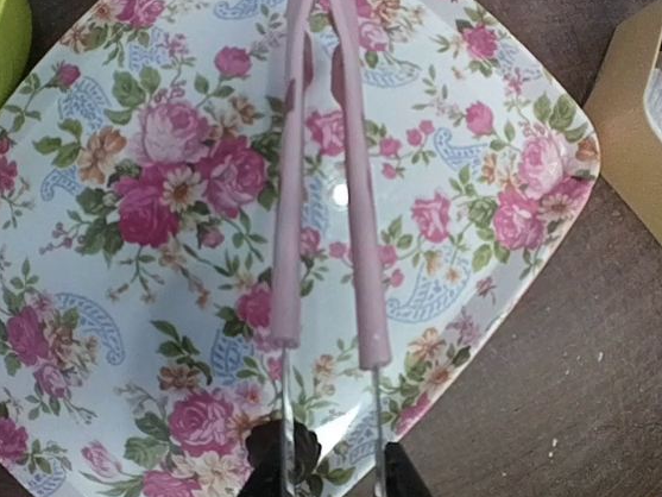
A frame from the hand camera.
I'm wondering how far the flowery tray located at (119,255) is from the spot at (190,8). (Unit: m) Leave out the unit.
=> 0.11
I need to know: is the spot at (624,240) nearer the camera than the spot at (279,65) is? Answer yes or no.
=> no
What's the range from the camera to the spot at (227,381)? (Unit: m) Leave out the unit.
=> 0.15
